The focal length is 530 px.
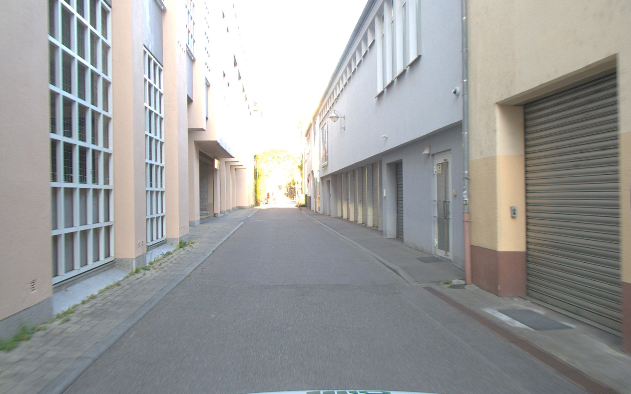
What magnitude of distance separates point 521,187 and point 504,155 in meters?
0.54

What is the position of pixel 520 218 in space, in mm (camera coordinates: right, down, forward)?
(3076, 363, 8155)

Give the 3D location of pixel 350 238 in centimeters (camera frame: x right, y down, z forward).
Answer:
(98, 143, 1763)

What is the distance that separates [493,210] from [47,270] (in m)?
6.48

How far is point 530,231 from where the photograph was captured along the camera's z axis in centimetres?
775

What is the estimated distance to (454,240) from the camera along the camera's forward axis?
11.0 m

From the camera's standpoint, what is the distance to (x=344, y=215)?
31.1 meters

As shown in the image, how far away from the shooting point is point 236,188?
47.9m

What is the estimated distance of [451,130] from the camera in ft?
35.9

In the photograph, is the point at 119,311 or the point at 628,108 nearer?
the point at 628,108

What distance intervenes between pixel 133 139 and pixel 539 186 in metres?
6.86

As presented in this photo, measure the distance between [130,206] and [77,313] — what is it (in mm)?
3393

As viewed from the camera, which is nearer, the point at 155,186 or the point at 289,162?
the point at 155,186

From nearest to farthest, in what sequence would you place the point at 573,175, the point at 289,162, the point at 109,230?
1. the point at 573,175
2. the point at 109,230
3. the point at 289,162

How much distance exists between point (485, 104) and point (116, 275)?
6669mm

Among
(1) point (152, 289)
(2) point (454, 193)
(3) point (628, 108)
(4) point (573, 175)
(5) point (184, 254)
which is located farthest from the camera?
(5) point (184, 254)

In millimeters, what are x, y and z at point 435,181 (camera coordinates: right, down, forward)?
(2658, -283, 12297)

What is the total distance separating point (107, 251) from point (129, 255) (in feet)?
1.56

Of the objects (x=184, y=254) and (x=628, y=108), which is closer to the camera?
(x=628, y=108)

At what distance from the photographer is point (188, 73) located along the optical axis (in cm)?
1780

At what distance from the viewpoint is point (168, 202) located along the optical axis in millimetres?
13902

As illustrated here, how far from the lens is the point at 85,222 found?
8181 mm

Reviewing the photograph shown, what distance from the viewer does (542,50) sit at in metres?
6.82
